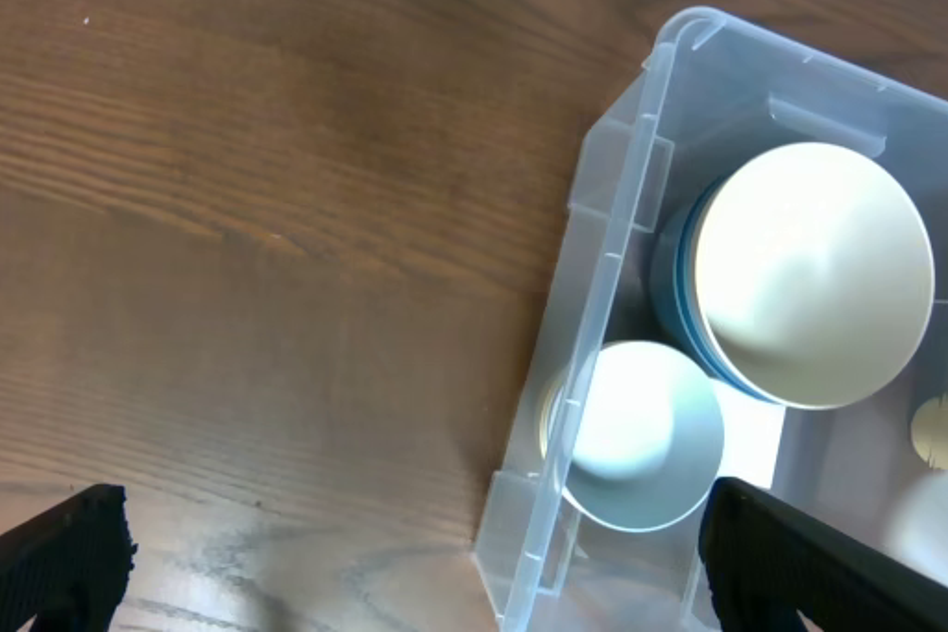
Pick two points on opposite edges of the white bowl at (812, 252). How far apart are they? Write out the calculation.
Real size ≈ 16.8 cm
Edges: (812, 143), (812, 407)
Size in the image = 407 - 143 = 264 px
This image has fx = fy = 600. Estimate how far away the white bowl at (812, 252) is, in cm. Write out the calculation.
Distance from the camera = focal length × real size / size in the image = 600 × 16.8 / 264 = 38.2 cm
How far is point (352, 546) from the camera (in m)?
0.42
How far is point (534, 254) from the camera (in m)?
0.46
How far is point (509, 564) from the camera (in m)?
0.35
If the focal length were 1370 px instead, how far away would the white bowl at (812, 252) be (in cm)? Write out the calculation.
Distance from the camera = focal length × real size / size in the image = 1370 × 16.8 / 264 = 87.2 cm
